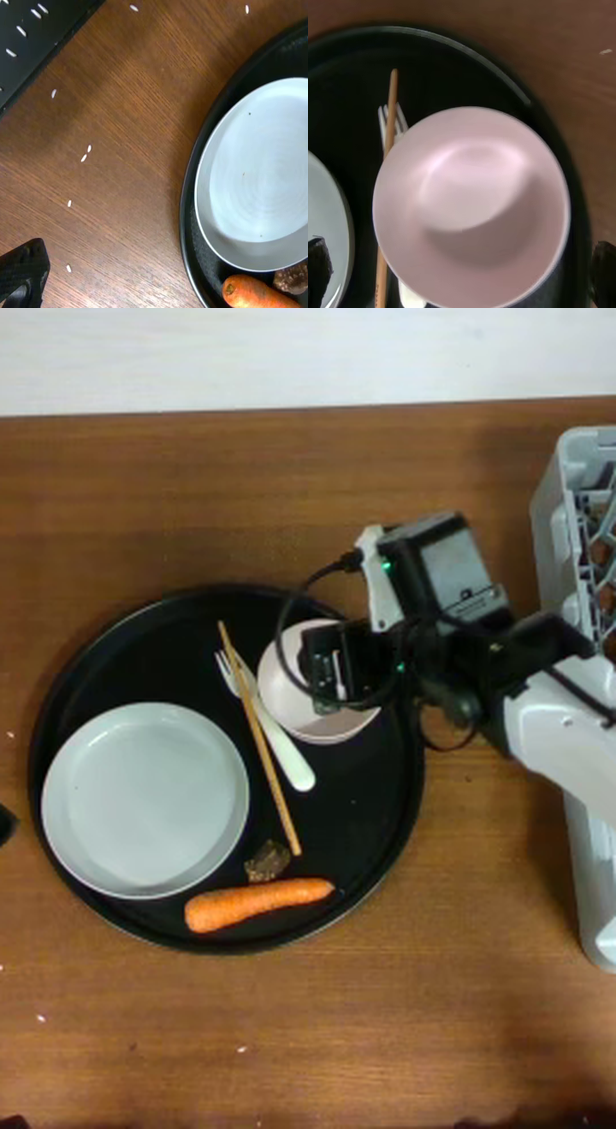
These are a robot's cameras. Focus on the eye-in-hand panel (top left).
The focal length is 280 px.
distance from camera to the white plate at [278, 171] (m): 0.276
up-down alignment to the orange carrot at [253, 293], tool frame (m; count down as positive): 0.167
the orange carrot at [253, 293] lateral side relative to the gripper: right
the white plate at [278, 171] left-right relation to gripper: right
end effector approach distance the orange carrot at [253, 293] (m): 0.110
